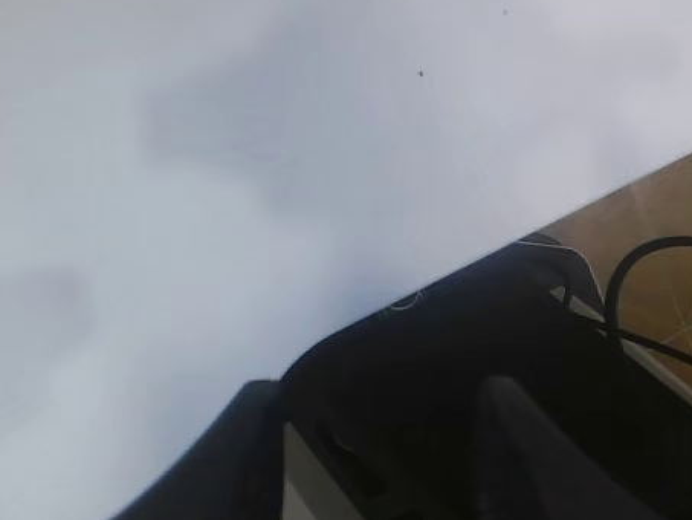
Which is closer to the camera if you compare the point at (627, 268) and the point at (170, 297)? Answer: The point at (170, 297).
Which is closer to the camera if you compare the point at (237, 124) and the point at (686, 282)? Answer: The point at (237, 124).
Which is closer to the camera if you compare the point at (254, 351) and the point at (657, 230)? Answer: The point at (254, 351).
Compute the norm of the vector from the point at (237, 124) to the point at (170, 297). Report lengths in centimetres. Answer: 6.1 cm.
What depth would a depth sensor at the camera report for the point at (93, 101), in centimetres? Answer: 24.2 cm.
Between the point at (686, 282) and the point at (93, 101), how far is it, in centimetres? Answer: 110.7 cm.
